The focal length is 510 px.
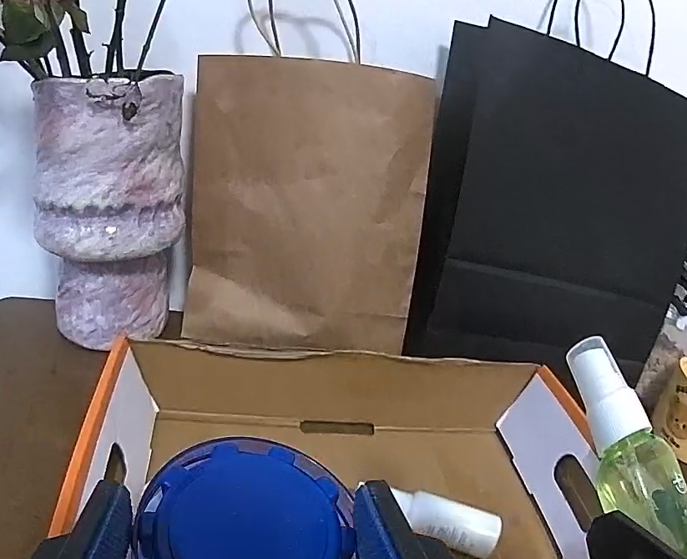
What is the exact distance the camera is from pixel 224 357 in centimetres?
34.3

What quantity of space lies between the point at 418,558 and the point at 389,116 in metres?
0.38

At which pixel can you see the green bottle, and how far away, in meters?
(634,470), 0.145 meters

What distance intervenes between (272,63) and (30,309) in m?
0.34

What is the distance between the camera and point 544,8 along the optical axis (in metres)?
0.43

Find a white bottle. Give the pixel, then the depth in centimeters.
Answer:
(448, 521), 28.4 centimeters

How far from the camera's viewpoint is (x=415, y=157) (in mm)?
431

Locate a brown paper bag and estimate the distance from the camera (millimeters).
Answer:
(300,195), 429 millimeters

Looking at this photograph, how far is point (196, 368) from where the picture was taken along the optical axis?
0.34m

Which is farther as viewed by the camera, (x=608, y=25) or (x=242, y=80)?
(x=608, y=25)

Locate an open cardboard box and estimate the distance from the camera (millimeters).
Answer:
[325, 403], 374 millimeters

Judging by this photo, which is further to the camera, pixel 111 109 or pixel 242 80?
pixel 242 80

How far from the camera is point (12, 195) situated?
17.98 inches

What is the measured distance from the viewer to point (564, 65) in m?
0.36

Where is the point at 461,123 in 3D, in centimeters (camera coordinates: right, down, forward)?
(9.8, -12.6, 39.6)

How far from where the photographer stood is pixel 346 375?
36.6 centimetres

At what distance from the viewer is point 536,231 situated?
409 millimetres

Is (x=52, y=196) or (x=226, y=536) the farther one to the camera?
(x=52, y=196)

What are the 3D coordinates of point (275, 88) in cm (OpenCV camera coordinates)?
(-5.0, -16.0, 40.7)

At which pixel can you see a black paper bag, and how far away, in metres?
(563,179), 0.394 metres

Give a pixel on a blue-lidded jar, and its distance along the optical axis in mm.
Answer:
(245, 547), 96 mm

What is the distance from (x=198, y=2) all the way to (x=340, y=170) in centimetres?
20.3

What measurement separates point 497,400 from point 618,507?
262mm
